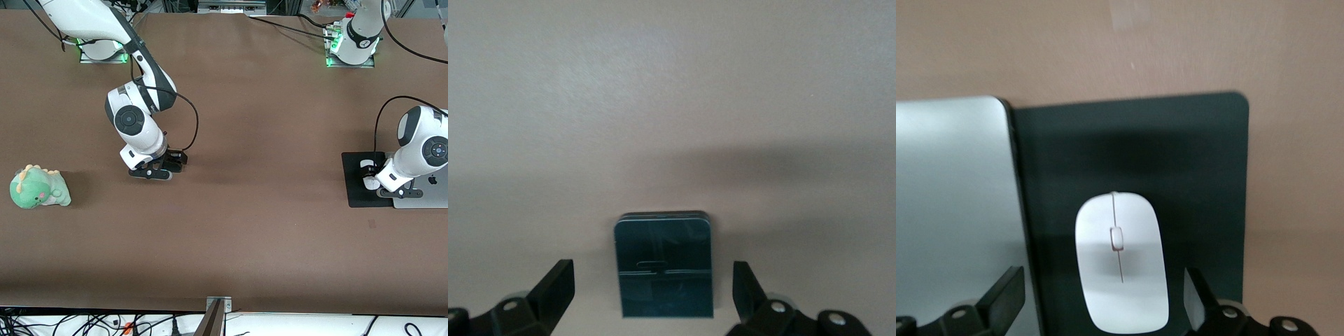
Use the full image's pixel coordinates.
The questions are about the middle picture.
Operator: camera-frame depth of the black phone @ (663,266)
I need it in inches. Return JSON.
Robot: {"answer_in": 7.9}
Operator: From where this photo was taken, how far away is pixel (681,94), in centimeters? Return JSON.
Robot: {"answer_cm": 19.2}
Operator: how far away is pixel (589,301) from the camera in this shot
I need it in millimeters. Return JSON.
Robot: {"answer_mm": 224}
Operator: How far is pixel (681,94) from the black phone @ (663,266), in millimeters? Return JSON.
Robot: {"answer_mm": 126}
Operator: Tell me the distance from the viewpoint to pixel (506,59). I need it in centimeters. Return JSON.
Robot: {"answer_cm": 19.5}
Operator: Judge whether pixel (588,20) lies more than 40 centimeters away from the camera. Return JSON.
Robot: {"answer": false}
